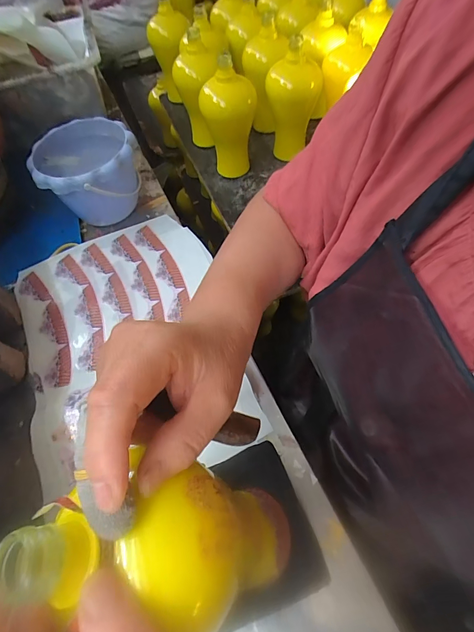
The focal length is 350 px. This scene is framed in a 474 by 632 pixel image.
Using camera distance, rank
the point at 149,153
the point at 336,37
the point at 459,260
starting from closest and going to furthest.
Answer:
the point at 459,260
the point at 336,37
the point at 149,153

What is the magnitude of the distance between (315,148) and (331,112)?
2.7 centimetres

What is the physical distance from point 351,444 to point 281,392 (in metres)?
0.146

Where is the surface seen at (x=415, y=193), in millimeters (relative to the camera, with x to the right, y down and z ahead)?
(110, -76, 216)

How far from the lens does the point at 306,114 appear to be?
69.9cm

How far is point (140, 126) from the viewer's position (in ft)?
5.235

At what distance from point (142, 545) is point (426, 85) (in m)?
0.272

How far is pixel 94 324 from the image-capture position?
49.8 cm

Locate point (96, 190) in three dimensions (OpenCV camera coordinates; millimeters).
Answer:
(-200, -179, 498)

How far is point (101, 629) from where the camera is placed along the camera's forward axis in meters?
0.131

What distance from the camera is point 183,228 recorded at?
22.67 inches

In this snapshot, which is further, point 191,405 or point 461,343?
point 461,343

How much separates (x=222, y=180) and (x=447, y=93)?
615 millimetres

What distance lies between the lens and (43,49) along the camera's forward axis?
0.670m

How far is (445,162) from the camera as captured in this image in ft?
0.653

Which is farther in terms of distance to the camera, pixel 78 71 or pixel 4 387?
pixel 78 71

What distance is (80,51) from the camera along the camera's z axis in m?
0.686

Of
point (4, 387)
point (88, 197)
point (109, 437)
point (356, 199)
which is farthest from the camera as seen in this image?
point (88, 197)

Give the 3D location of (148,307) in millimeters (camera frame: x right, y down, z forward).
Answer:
(-126, -12, 501)

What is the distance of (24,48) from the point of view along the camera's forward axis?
0.612 metres

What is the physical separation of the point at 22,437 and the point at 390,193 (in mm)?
463

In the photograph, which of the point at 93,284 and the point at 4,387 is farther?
the point at 93,284

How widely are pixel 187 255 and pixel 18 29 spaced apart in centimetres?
50.0
